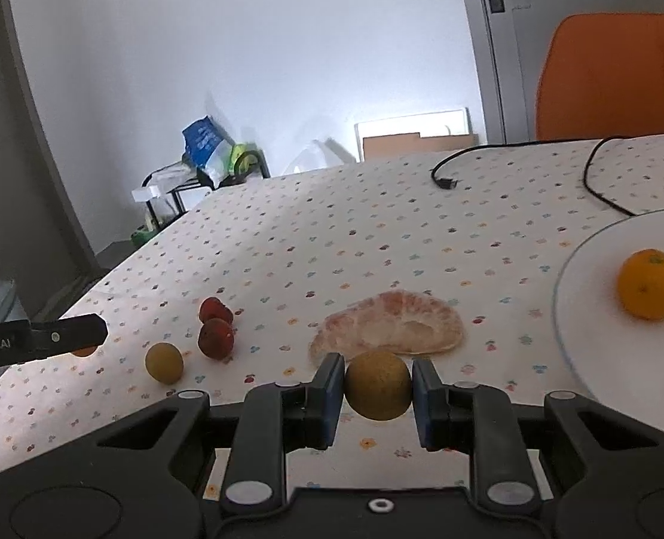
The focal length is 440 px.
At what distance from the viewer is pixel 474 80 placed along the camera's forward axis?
1.505 meters

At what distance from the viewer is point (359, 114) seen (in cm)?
173.9

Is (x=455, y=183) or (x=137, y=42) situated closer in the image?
(x=455, y=183)

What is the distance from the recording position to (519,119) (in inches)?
59.03

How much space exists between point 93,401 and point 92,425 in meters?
0.026

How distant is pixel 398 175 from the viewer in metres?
0.493

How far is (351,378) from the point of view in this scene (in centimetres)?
12.3

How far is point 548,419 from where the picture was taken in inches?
3.14

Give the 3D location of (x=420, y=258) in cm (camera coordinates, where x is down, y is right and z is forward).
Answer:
(-0.8, 6.5, 32.6)

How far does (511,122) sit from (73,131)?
96.06 inches

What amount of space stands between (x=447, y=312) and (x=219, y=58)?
6.326ft

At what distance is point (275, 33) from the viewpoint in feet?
5.473

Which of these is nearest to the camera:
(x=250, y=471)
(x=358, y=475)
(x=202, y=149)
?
(x=250, y=471)

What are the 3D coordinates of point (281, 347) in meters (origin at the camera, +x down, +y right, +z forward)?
(0.049, -0.032, 0.282)

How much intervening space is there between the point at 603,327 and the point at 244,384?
0.203 m

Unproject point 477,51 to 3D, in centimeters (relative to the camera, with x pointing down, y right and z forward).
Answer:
(-79.5, 51.1, 142.4)

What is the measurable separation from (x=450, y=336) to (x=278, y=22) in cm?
177.7

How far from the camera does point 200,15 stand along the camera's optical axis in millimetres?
1722

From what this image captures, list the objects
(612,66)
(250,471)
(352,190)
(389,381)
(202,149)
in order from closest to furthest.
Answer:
1. (250,471)
2. (389,381)
3. (352,190)
4. (612,66)
5. (202,149)

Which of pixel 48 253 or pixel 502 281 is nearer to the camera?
pixel 502 281

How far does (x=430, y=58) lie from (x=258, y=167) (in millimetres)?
891

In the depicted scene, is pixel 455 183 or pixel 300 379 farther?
pixel 455 183

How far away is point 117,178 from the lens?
240.0 centimetres
